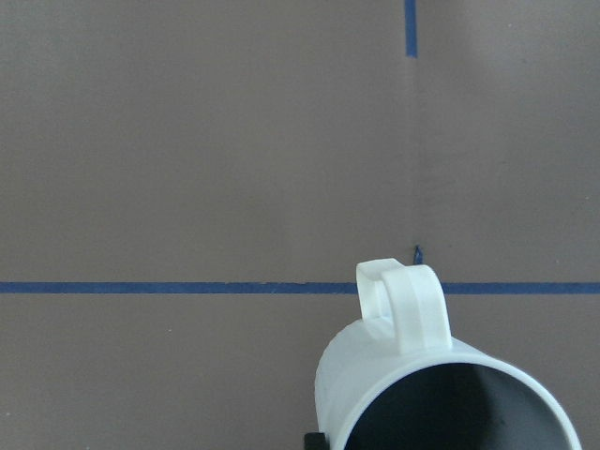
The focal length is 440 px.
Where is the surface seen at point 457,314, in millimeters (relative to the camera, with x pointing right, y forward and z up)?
(136, 378, -75)

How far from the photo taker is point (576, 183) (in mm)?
378

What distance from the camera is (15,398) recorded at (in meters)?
0.391

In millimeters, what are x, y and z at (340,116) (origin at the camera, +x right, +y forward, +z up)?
(36, 388, 99)

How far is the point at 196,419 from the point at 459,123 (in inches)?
13.74

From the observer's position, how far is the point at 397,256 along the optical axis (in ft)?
1.251

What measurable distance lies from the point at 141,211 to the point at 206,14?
0.617 feet

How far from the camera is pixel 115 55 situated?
0.397m

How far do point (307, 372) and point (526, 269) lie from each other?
21.0 cm

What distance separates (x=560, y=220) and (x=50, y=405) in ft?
1.573

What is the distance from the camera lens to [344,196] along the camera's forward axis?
15.17 inches

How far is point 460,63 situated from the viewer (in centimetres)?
38.5

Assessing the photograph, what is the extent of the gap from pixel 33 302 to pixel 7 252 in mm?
52

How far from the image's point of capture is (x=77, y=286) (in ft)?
1.287

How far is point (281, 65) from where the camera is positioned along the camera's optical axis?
39.1cm

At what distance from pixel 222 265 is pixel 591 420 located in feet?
1.130

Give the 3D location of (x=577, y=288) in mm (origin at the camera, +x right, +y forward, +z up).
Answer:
(239, 375, -52)

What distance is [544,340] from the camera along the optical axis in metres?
0.374
